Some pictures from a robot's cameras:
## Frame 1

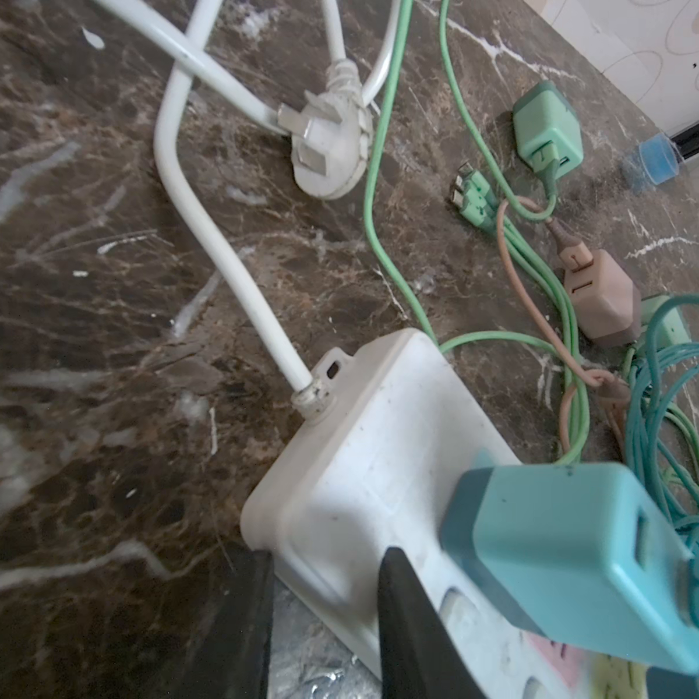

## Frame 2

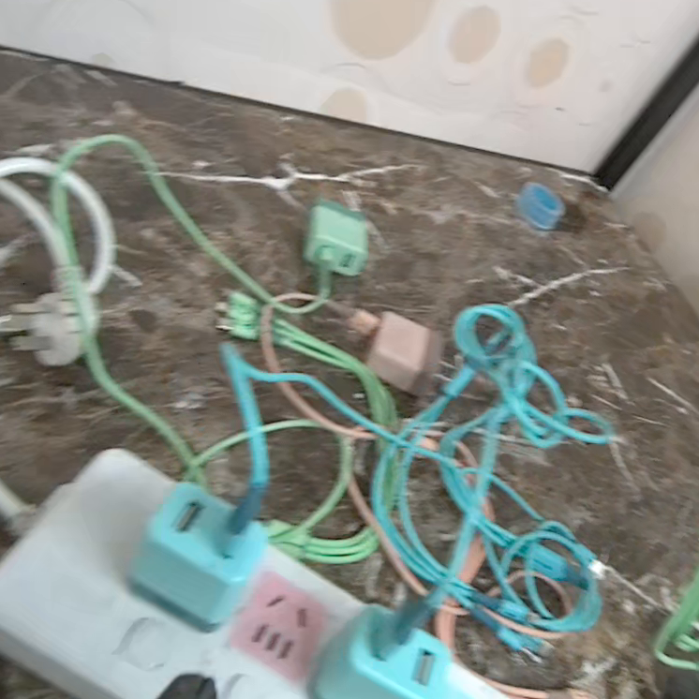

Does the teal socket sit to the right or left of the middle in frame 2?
left
